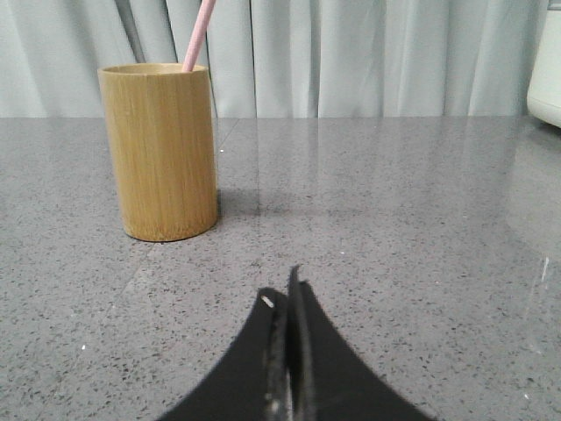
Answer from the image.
Operator: Current distance from fingertips to the pale-pink chopstick at column 205, row 17 (cm)? Format: JSON
Robot: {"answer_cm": 24.1}
Operator: by how far is the tan bamboo holder at column 156, row 104 above or below the gripper axis in the wrist cam image
I need it in cm. Format: JSON Positive means down.
Robot: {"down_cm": -2.7}
Operator: Robot, how far forward along the approach axis is the tan bamboo holder at column 156, row 104 from your fingertips (cm)? Format: JSON
Robot: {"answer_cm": 21.1}
Operator: Relative to where the hand is now, is the tan bamboo holder at column 156, row 104 left or right? Format: JSON
Robot: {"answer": "left"}
